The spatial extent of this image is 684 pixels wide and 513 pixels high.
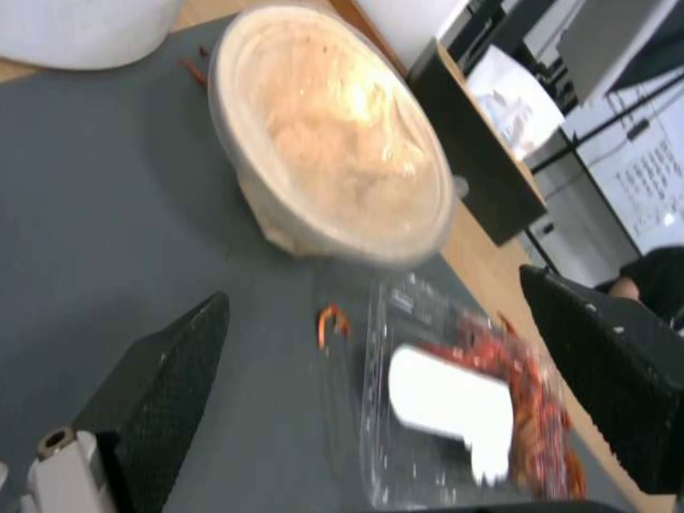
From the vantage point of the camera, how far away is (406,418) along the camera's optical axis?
0.20 meters

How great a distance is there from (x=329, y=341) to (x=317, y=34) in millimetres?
159

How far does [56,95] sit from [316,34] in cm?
15.4

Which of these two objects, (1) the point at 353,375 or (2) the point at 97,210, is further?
(1) the point at 353,375

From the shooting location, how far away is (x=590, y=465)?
399 millimetres

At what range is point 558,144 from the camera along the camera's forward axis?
223.5cm

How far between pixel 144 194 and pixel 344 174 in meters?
0.14

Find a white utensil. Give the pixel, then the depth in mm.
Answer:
(444, 400), 223 mm

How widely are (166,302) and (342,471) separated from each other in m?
0.11

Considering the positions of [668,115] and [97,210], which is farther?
[668,115]

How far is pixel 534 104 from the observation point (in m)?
0.47

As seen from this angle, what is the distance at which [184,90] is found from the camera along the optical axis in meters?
0.23

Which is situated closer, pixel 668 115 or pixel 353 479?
pixel 353 479

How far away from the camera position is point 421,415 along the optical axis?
8.20 inches

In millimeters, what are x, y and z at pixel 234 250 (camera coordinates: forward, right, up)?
(202, -62, 2)

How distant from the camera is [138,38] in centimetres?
19.4

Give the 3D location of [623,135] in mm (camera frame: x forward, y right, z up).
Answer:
(1982, 1608, 517)

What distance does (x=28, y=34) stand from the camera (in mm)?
156

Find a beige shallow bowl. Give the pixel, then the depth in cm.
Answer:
[336,134], 27.3 cm
